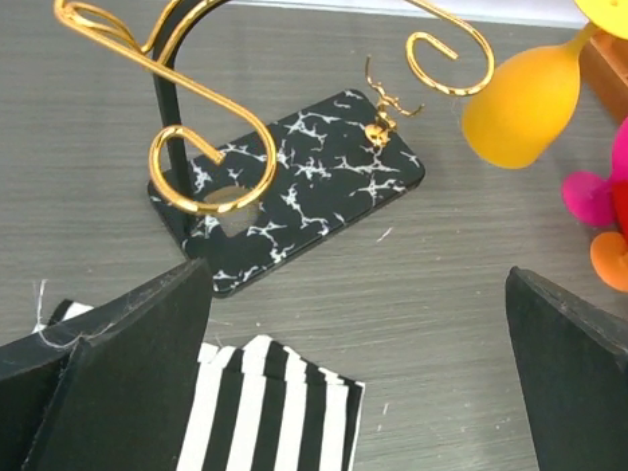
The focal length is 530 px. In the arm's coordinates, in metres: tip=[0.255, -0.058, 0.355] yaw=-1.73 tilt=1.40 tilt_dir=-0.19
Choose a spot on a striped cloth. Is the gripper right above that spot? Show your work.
Striped cloth: at (265, 463)
Going straight down, the gripper lands at: (284, 429)
Error right in the picture ≈ -0.013 m
Error up in the picture ≈ -0.025 m
Picture right, in the arm's axes = (cos(yaw), sin(yaw)) = (cos(-1.73), sin(-1.73)) = (-0.159, -0.987)
Picture up, in the arm's axes = (-sin(yaw), cos(yaw)) = (0.987, -0.159)
Move = error right · picture right + error up · picture up = -0.013 · (-0.159, -0.987) + (-0.025) · (0.987, -0.159) = (-0.023, 0.017) m
Target = tip + move = (0.255, -0.058) + (-0.023, 0.017) = (0.232, -0.041) m
Length of the move = √((-0.023)² + 0.017²) = 0.029 m
Lined up (within 0.02 m)? 0.029 ≥ 0.02, so no
